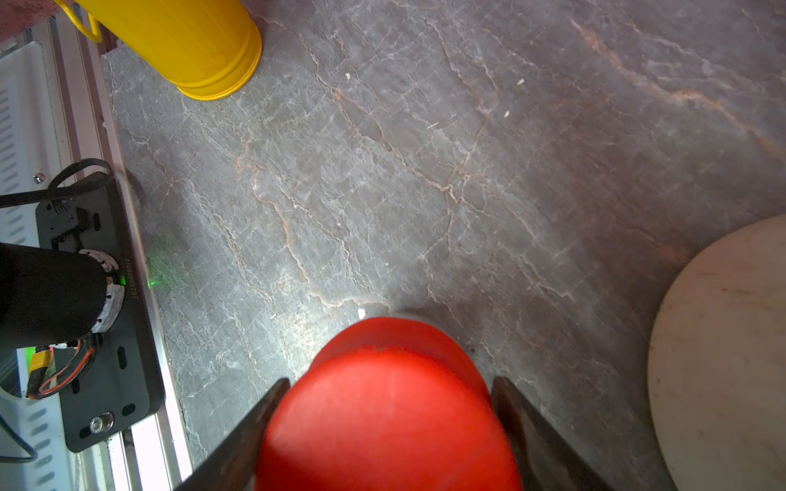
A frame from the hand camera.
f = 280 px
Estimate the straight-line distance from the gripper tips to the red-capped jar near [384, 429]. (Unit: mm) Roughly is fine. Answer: 31 mm.
